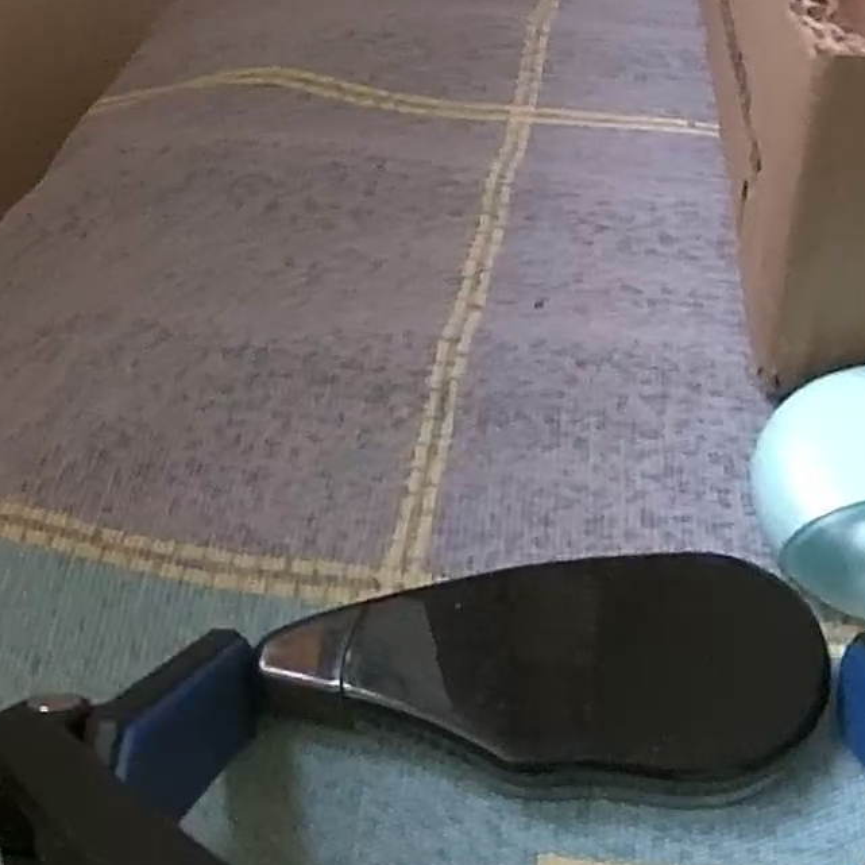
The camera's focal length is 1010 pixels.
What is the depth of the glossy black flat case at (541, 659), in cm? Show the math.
Actual size ≈ 3.4 cm
Edge pixels: (541, 563), (541, 792)
Apparent size = 792 − 563 = 229 px
Distance = focal length × actual size ÷ apparent size = 1010 × 3.4 ÷ 229 = 15.0 cm
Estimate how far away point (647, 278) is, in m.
0.216
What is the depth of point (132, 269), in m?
0.212
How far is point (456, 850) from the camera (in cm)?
13.4
